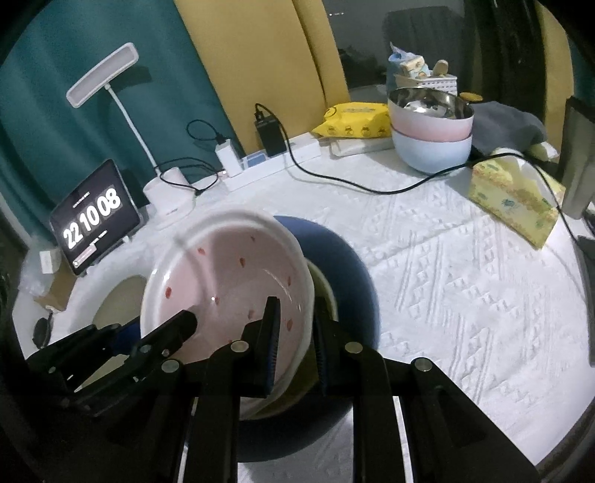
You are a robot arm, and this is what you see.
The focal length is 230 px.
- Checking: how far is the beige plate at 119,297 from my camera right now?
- around 9.8 inches
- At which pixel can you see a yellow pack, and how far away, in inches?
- 353,119, 13.0 inches
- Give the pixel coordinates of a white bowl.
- 231,275
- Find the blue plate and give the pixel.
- 350,275
